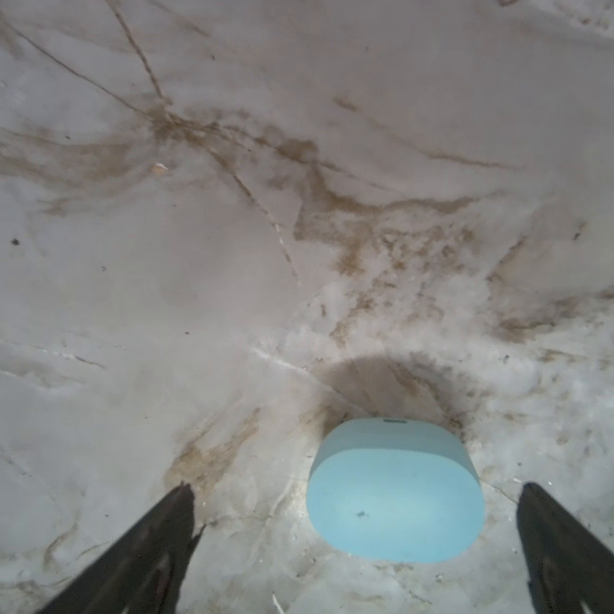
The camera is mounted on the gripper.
Planning a pinch grasp: is the light blue charging case narrower than the 2 centimetres finger gap? Return a boolean.
false
